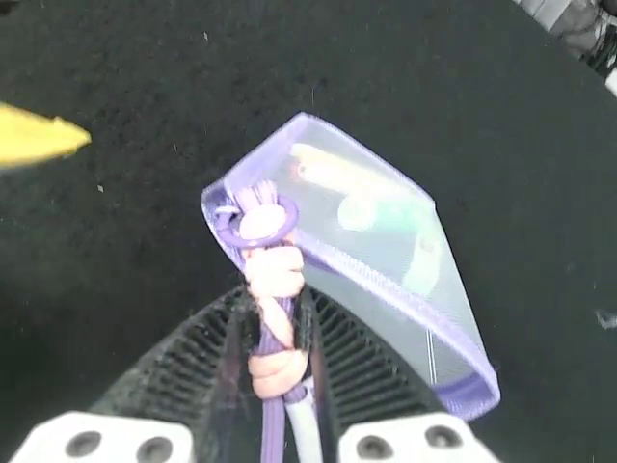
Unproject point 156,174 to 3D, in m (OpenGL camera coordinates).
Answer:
(-0.106, 0.038, -0.318)

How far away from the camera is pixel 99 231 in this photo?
305 millimetres

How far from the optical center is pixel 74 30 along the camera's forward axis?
1.051 feet

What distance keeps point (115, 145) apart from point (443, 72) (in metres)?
0.271

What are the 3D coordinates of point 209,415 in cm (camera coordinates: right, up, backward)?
(-1.8, -3.7, -8.6)

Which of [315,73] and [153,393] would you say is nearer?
[153,393]

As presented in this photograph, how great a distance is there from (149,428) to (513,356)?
342 mm

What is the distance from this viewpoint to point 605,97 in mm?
400

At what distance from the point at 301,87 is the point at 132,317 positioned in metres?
0.213

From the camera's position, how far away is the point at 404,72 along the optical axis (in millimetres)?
365

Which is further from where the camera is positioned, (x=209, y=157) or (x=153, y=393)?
(x=209, y=157)

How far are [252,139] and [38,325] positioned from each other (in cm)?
19.5

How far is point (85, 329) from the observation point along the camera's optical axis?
0.295 m

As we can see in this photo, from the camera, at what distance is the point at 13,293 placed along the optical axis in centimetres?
29.0

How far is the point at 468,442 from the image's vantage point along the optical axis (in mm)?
78

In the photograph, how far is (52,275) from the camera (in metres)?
0.296

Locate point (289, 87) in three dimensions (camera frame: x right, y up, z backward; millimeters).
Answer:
(-11, 110, -345)

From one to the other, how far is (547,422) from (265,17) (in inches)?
15.43

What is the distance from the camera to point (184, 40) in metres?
0.335

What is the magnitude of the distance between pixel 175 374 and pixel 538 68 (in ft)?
1.369
